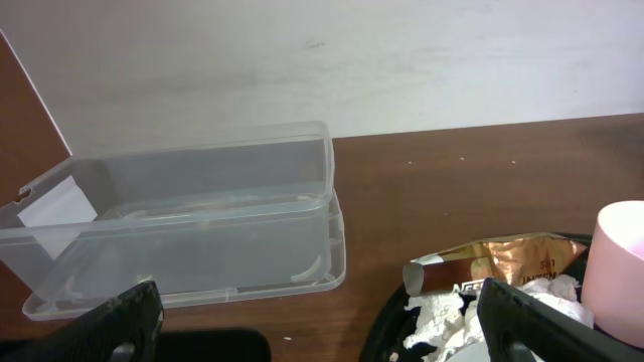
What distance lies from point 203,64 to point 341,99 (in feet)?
0.81

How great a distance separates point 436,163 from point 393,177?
0.260ft

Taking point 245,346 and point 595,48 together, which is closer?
point 245,346

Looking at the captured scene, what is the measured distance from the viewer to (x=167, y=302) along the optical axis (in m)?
0.31

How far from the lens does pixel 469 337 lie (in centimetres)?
23.1

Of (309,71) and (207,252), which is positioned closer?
(207,252)

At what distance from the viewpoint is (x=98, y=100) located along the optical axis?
60.1cm

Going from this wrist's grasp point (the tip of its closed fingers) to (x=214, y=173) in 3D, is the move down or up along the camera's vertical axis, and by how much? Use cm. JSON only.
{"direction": "up", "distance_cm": 4.6}

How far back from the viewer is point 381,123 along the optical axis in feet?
1.99

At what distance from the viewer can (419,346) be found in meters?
0.24

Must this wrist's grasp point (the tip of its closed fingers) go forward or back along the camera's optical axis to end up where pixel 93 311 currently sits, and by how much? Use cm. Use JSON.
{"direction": "back", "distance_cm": 2.2}

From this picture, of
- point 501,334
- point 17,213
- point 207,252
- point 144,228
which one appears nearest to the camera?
point 501,334

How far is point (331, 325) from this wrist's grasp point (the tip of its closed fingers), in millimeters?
205

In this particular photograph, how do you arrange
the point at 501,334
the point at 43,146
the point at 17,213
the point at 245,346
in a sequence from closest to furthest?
the point at 501,334 < the point at 245,346 < the point at 17,213 < the point at 43,146

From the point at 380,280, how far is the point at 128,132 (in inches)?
22.47

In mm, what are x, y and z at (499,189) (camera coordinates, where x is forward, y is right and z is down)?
(428, 232, 10)

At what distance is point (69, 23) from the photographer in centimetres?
53.6

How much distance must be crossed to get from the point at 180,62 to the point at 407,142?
0.42 m

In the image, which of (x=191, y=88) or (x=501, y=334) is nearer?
(x=501, y=334)

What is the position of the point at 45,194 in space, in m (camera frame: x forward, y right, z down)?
(0.348, -0.299, 0.013)

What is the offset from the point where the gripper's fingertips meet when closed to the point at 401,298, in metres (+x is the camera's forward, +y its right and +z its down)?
(0.175, 0.066, 0.063)

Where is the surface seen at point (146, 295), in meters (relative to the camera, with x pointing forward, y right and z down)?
(0.088, -0.048, 0.031)

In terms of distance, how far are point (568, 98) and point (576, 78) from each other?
0.109 feet

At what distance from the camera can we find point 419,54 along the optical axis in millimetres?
544

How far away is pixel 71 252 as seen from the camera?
0.28m

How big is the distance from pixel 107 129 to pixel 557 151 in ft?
2.61

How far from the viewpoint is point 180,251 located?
0.28m
